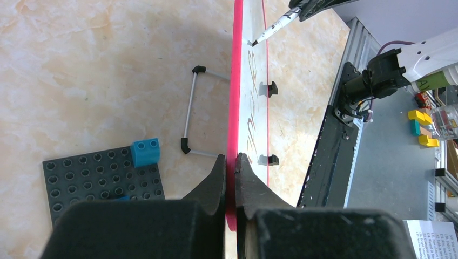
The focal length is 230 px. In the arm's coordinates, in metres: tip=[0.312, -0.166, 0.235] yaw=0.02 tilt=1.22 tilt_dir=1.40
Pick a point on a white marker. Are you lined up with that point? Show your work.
White marker: at (288, 17)
Going straight down, the gripper lands at: (163, 184)
Error right in the picture ≈ 0.066 m
Error up in the picture ≈ 0.149 m
Picture right, in the arm's axes = (cos(yaw), sin(yaw)) = (cos(0.02), sin(0.02)) = (1.000, 0.020)
Picture up, in the arm's axes = (-sin(yaw), cos(yaw)) = (-0.020, 1.000)
Move = error right × picture right + error up × picture up = 0.066 × (1.000, 0.020) + 0.149 × (-0.020, 1.000) = (0.063, 0.150) m
Goal = tip + move = (0.312, -0.166) + (0.063, 0.150) = (0.375, -0.016) m
Distance to move = √(0.063² + 0.150²) = 0.163 m
Lined up (within 0.02 m)? 0.163 ≥ 0.02, so no
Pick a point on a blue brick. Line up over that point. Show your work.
Blue brick: at (145, 149)
Going straight down, the gripper lands at: (163, 184)
Error right in the picture ≈ -0.034 m
Error up in the picture ≈ 0.039 m
Picture right, in the arm's axes = (cos(yaw), sin(yaw)) = (cos(0.02), sin(0.02)) = (1.000, 0.020)
Picture up, in the arm's axes = (-sin(yaw), cos(yaw)) = (-0.020, 1.000)
Move = error right × picture right + error up × picture up = -0.034 × (1.000, 0.020) + 0.039 × (-0.020, 1.000) = (-0.035, 0.038) m
Goal = tip + move = (0.312, -0.166) + (-0.035, 0.038) = (0.277, -0.128) m
Distance to move = √((-0.035)² + 0.038²) = 0.052 m
Lined up to begin with (within 0.02 m)? 0.052 ≥ 0.02, so no
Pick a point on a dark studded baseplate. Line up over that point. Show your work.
Dark studded baseplate: at (98, 175)
Going straight down, the gripper lands at: (163, 184)
Error right in the picture ≈ -0.085 m
Error up in the picture ≈ 0.007 m
Picture right, in the arm's axes = (cos(yaw), sin(yaw)) = (cos(0.02), sin(0.02)) = (1.000, 0.020)
Picture up, in the arm's axes = (-sin(yaw), cos(yaw)) = (-0.020, 1.000)
Move = error right × picture right + error up × picture up = -0.085 × (1.000, 0.020) + 0.007 × (-0.020, 1.000) = (-0.085, 0.005) m
Goal = tip + move = (0.312, -0.166) + (-0.085, 0.005) = (0.227, -0.161) m
Distance to move = √((-0.085)² + 0.005²) = 0.085 m
Lined up to begin with (within 0.02 m)? 0.085 ≥ 0.02, so no
